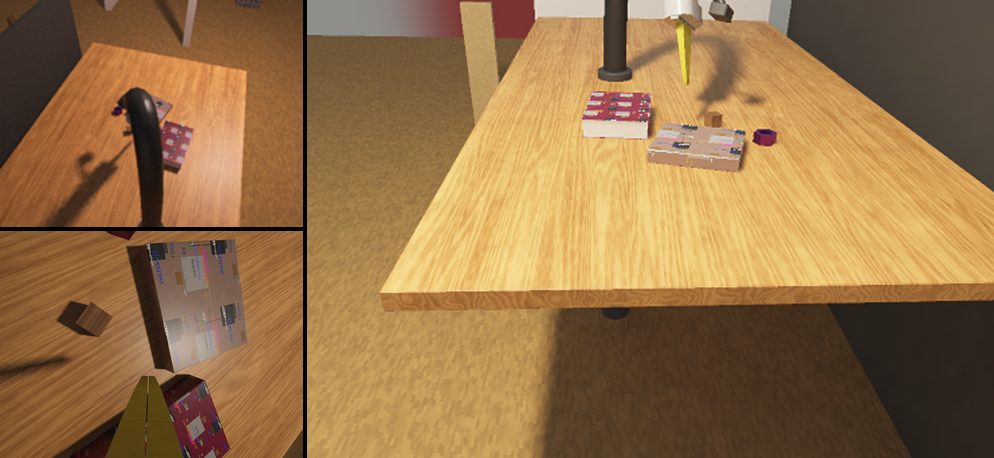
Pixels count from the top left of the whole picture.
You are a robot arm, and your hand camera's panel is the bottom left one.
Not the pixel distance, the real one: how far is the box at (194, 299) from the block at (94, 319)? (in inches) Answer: Just about 5.2 in.
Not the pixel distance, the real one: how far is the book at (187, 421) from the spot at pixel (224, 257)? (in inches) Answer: Just about 9.2 in.
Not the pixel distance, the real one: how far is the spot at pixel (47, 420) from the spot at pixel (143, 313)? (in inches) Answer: Just about 6.5 in.
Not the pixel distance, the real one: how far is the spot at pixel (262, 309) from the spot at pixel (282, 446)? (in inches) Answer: Just about 12.8 in.
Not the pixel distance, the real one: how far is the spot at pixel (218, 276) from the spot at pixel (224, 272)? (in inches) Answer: Just about 0.6 in.
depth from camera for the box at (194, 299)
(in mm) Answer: Estimated at 217 mm.
